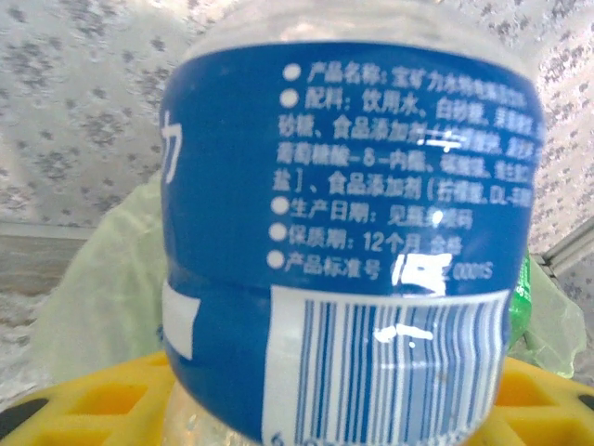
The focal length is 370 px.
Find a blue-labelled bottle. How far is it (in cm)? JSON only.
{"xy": [354, 143], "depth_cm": 4.9}
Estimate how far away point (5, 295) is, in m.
0.421
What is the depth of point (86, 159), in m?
0.440
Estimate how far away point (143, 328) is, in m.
0.158
